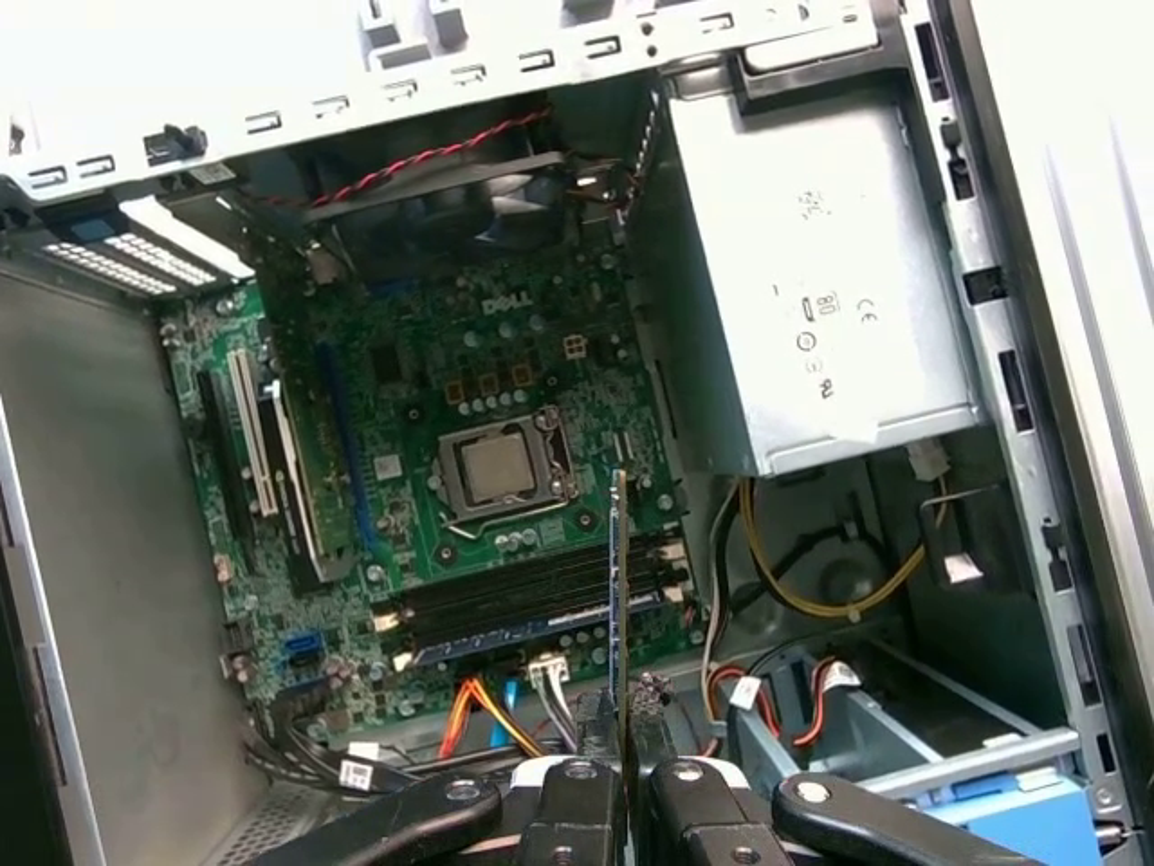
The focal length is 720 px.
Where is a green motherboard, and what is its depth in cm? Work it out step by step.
Position in the image: (458, 410)
Edges: (205, 510), (659, 421)
Size in the image = √((659 - 205)² + (510 - 421)²) = 463 px
Real size ≈ 24.4 cm
Depth = focal length · real size / size in the image = 720 · 24.4 / 463 = 37.9 cm
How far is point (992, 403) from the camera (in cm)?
23.4
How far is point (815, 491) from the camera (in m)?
0.391
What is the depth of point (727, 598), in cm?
37.6
